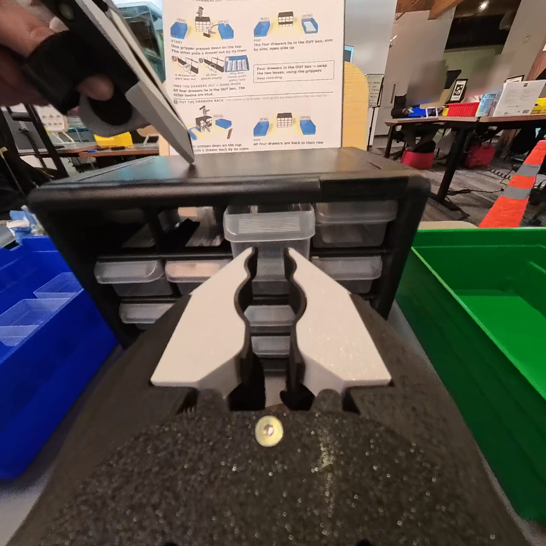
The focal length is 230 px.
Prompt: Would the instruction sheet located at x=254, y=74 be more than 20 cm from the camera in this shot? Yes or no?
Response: yes

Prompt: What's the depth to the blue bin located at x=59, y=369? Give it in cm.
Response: 22.7 cm

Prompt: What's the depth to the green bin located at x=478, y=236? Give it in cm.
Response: 32.9 cm

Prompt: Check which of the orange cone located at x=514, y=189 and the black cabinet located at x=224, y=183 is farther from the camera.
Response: the orange cone

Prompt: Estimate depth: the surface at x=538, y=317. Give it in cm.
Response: 31.5 cm

